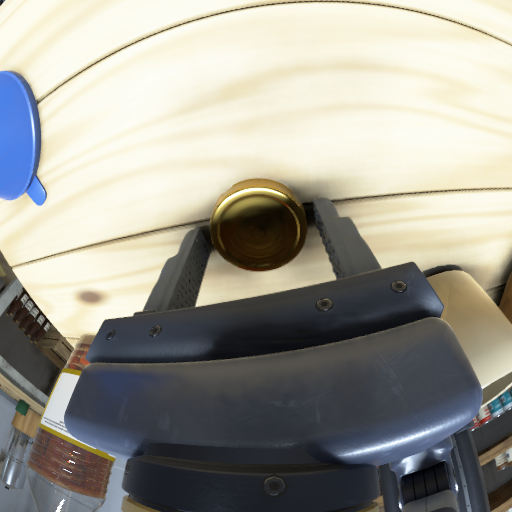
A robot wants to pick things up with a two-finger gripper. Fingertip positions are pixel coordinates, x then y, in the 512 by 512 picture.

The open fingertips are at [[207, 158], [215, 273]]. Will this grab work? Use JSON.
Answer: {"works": false, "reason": "slips"}

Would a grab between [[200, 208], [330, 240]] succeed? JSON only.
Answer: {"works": false, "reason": "blocked"}

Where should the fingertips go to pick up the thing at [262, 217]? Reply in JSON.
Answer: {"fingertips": [[256, 274], [262, 159]]}

